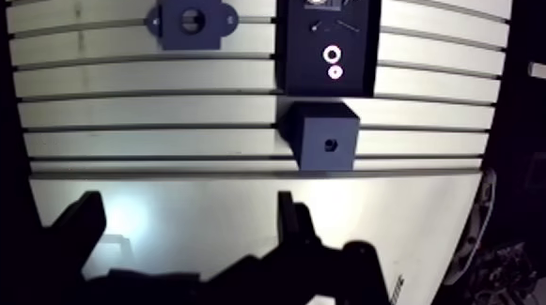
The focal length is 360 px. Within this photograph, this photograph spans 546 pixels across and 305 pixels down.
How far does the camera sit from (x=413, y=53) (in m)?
0.497

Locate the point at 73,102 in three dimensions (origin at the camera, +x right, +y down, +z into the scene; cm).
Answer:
(-28.8, -7.4, 46.3)

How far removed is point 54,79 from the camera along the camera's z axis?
1.455 ft

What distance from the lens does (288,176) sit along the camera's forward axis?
55.0cm

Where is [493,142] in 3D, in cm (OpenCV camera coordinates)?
(124.6, -6.2, 175.4)

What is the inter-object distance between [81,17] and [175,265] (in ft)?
1.410

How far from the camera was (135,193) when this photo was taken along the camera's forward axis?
52.4 centimetres

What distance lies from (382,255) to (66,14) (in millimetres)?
663

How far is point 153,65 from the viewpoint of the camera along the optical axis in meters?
0.460

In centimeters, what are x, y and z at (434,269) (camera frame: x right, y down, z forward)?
(34.5, 24.6, 67.9)

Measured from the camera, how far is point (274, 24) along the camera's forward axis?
0.460 metres

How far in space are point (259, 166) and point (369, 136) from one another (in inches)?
6.93

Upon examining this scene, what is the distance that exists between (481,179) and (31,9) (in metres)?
0.822

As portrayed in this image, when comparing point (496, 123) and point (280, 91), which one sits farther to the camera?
point (496, 123)

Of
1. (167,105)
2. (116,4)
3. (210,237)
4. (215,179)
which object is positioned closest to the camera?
(116,4)

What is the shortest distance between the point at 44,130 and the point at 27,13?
0.184m

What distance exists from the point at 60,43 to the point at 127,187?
239 millimetres

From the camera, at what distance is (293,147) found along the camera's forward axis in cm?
50.0

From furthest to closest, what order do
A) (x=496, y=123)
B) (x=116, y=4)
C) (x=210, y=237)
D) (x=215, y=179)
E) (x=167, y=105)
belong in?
(x=496, y=123), (x=210, y=237), (x=215, y=179), (x=167, y=105), (x=116, y=4)

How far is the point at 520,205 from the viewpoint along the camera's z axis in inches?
78.08

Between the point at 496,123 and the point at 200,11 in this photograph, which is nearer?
the point at 200,11

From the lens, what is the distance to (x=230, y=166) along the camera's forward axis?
53.9 centimetres
